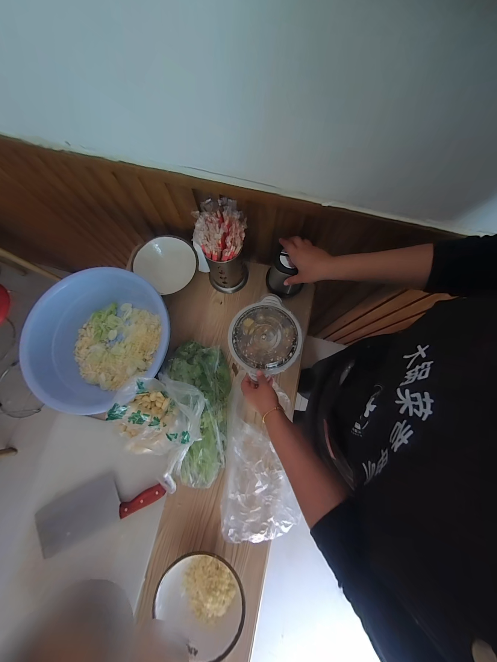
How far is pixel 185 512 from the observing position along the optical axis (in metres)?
0.52

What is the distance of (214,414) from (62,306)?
477 mm

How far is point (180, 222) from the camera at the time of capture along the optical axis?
1.980 ft

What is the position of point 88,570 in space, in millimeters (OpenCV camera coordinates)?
(-361, 539, 491)

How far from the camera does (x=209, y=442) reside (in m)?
0.49

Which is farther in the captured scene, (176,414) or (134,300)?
(134,300)

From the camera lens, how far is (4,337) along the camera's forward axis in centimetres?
134.0

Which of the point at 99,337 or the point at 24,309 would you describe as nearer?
the point at 99,337

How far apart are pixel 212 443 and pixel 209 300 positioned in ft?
1.27

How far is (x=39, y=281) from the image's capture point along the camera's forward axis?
1.52 meters

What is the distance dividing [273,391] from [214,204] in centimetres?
42.1

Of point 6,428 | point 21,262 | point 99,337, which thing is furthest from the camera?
point 6,428

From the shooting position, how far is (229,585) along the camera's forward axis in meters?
0.45

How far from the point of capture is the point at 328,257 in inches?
17.18

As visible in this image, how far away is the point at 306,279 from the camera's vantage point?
0.48m

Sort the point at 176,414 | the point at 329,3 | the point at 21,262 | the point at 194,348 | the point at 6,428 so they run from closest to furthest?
the point at 329,3
the point at 176,414
the point at 194,348
the point at 21,262
the point at 6,428

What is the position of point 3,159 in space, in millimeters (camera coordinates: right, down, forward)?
(-608, -427, 541)

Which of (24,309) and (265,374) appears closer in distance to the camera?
(265,374)

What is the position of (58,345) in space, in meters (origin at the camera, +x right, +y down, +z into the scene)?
(-0.514, 0.040, 0.590)

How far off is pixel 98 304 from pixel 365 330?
1066mm

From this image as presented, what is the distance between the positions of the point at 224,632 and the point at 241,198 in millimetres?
903

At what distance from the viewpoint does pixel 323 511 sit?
11.48 inches

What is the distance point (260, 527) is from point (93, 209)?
936mm
